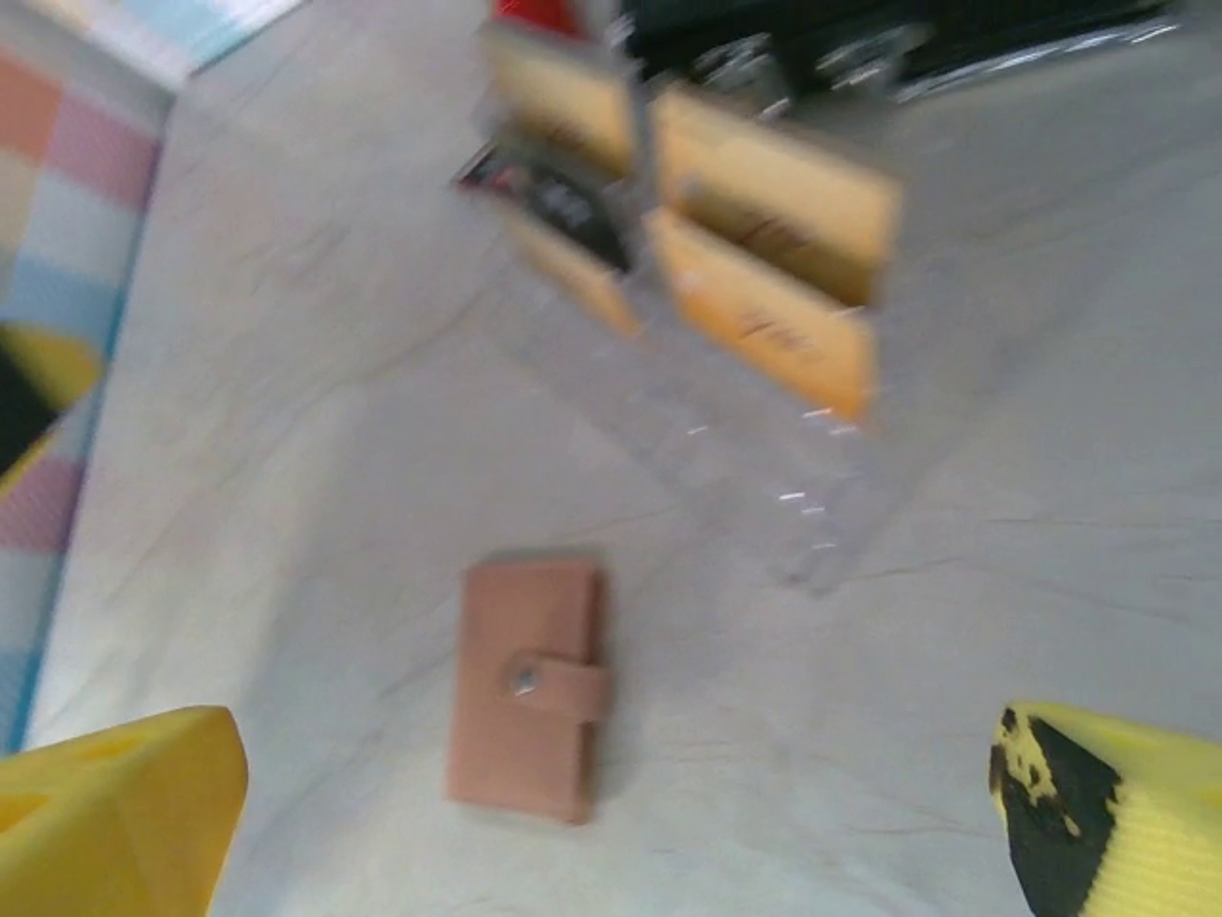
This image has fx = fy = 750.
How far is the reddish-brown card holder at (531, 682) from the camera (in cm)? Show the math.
Actual size ≈ 10.5 cm
Edge pixels: (522, 811), (543, 559)
Size in pixels = √((543 - 522)² + (811 - 559)²) = 253 px
Distance from the camera = focal length · actual size / size in pixels = 750 · 10.5 / 253 = 31.1 cm
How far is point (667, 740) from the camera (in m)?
0.298
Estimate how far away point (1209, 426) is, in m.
0.224
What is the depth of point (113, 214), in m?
0.739
